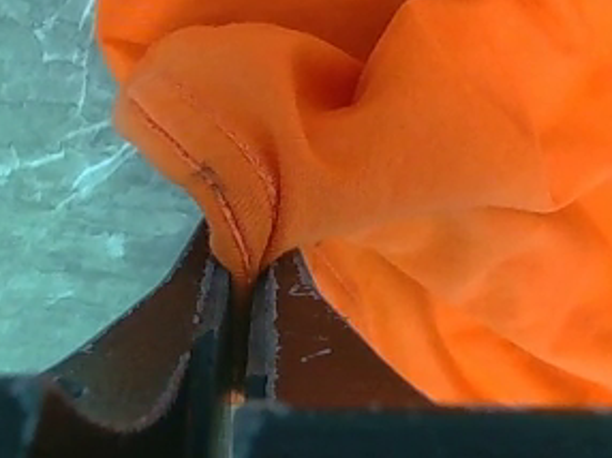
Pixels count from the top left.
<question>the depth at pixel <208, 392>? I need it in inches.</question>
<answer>About 3.1 in from the camera.</answer>
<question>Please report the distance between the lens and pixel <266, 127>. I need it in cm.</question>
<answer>About 15.6 cm from the camera.</answer>
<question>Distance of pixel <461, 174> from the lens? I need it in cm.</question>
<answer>About 19.7 cm from the camera.</answer>
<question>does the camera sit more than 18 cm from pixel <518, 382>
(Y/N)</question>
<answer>Y.</answer>
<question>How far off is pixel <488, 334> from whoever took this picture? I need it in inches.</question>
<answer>That's 10.3 in.</answer>
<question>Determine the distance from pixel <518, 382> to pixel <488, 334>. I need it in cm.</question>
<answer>Just about 2.2 cm.</answer>
